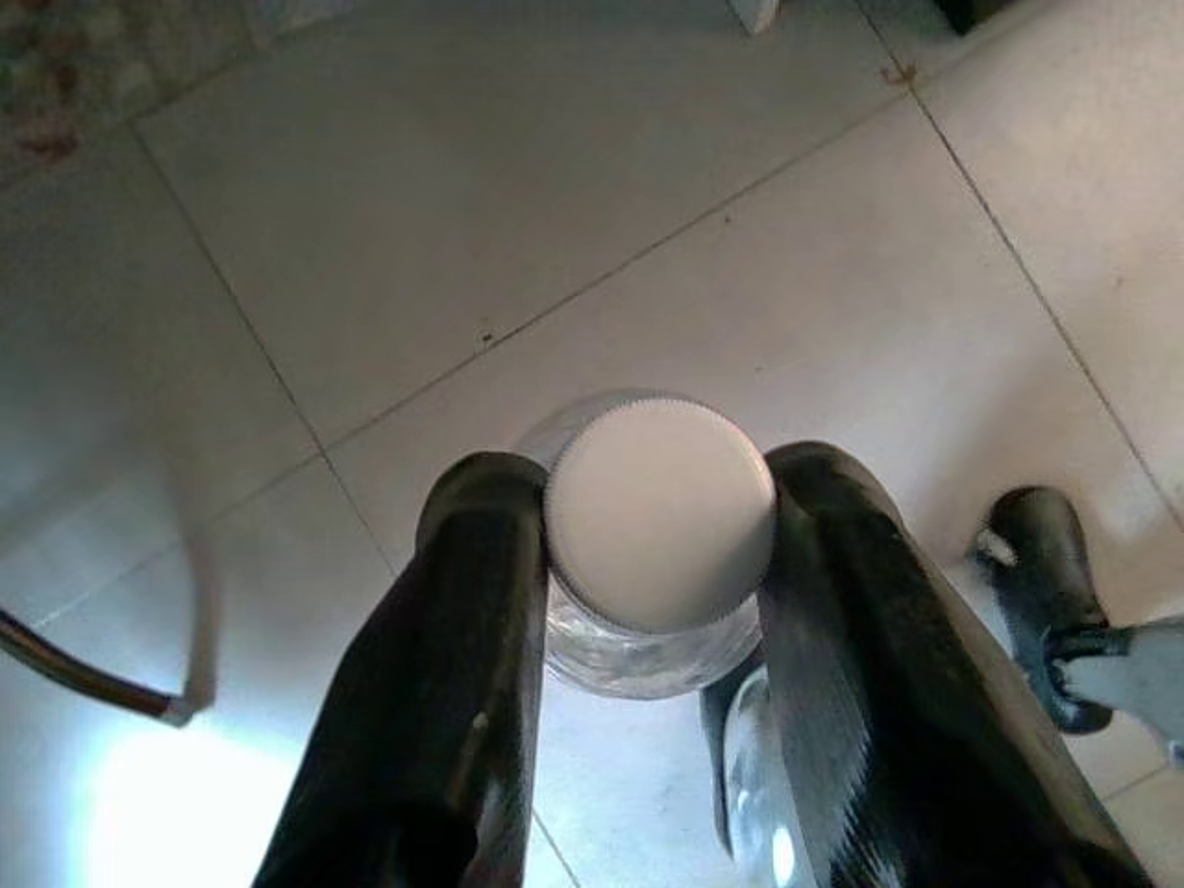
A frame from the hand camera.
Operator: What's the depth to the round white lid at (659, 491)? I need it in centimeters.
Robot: 9 centimeters
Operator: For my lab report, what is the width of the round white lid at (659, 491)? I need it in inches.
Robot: 1 inch
